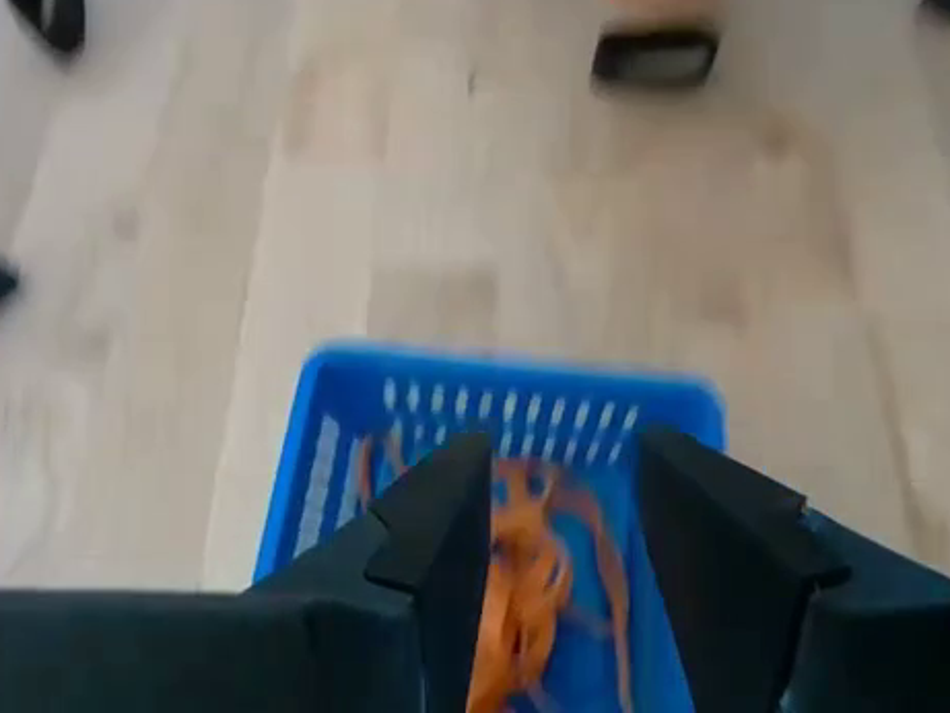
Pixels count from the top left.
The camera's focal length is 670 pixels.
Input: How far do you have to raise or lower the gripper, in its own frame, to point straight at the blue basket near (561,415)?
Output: down by 3.0 centimeters
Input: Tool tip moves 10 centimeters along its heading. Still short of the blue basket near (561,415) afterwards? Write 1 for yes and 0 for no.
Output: 0
